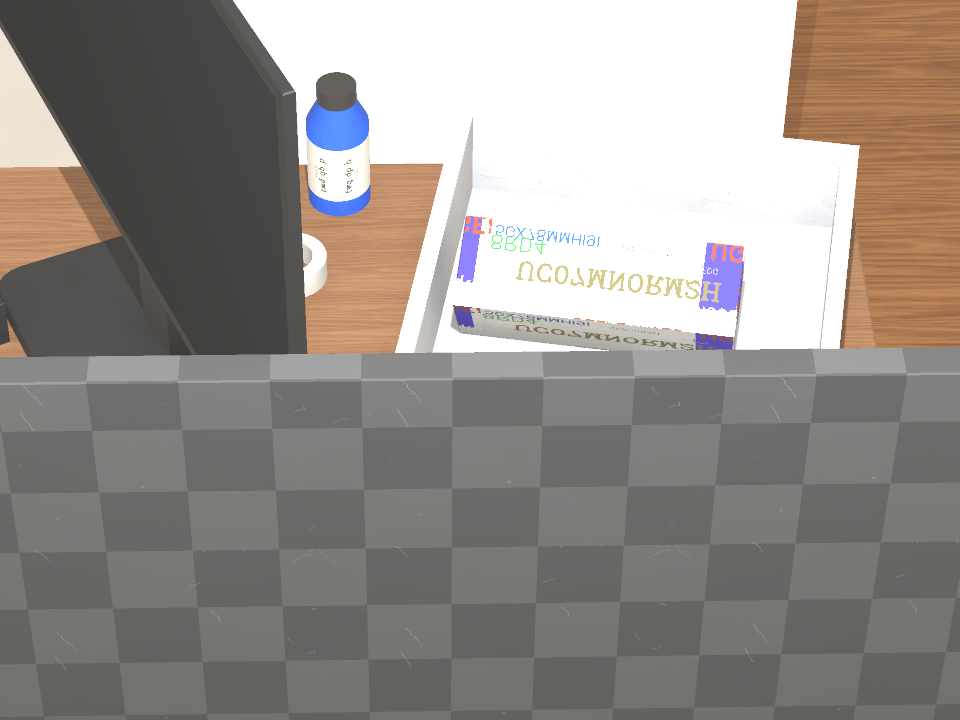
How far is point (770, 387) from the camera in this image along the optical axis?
1.476m

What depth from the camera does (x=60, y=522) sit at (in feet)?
5.028

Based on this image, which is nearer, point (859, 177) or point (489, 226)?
point (489, 226)

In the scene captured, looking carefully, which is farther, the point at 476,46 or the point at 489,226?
the point at 476,46

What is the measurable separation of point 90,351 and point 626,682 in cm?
61.0

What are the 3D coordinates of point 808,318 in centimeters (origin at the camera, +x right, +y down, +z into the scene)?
(24.0, -3.0, 213.4)

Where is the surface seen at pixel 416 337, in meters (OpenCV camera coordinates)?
(-0.044, -0.015, 2.011)

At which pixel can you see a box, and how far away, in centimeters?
(596, 287), 205.0 centimeters

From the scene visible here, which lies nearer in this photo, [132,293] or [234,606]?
[234,606]

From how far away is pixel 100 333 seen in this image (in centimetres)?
210.5

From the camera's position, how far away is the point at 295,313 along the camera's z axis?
1720 mm

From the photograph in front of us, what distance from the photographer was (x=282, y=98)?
160.5 cm

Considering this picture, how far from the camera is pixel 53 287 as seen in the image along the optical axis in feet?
7.019

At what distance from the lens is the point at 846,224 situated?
2099 mm

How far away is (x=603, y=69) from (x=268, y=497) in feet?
3.947

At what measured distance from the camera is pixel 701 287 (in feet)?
6.707

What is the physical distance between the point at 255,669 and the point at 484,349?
0.534 m

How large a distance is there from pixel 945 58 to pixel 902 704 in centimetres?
203.5
